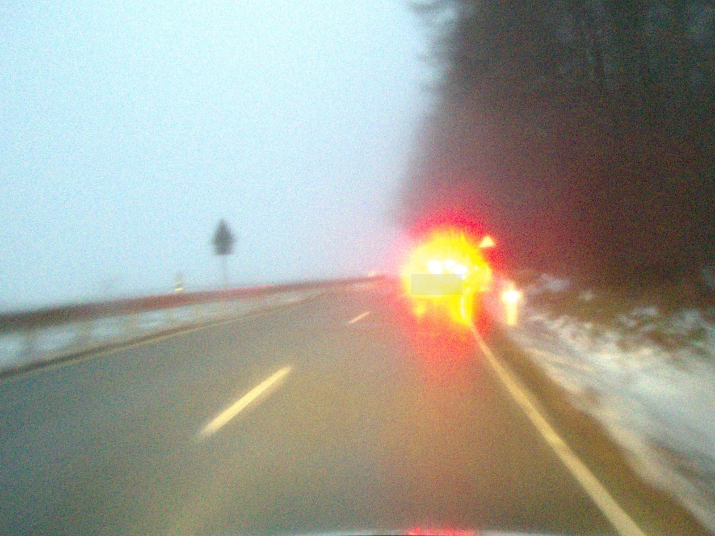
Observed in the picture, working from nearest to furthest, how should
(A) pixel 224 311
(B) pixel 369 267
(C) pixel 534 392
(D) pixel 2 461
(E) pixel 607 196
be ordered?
1. (D) pixel 2 461
2. (C) pixel 534 392
3. (E) pixel 607 196
4. (A) pixel 224 311
5. (B) pixel 369 267

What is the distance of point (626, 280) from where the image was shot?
18.9 m

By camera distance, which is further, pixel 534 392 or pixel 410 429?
pixel 534 392

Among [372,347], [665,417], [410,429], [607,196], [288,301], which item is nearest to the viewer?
[410,429]

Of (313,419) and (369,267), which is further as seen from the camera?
(369,267)

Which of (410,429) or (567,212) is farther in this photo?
(567,212)

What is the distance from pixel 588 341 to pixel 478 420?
8606 mm

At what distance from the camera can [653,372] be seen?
34.2 ft

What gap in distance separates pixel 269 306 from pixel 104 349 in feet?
37.2

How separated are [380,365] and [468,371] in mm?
1334

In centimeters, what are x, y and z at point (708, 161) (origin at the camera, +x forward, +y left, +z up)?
(1134, -564, 164)

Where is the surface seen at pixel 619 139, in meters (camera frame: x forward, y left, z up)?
(19.73, -7.29, 3.41)

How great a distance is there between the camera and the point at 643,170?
1736 cm

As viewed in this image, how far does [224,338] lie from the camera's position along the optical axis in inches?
561

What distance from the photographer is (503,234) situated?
1653 inches

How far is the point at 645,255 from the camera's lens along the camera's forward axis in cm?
1607

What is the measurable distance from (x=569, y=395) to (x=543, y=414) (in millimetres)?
797

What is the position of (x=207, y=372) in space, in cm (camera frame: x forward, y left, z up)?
(1008, 207, -137)

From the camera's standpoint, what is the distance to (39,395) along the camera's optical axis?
8.25 metres

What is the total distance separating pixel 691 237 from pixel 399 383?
6.39 meters

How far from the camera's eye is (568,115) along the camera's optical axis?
66.1 ft

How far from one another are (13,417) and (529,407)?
5.16m

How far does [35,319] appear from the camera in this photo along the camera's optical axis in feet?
37.7
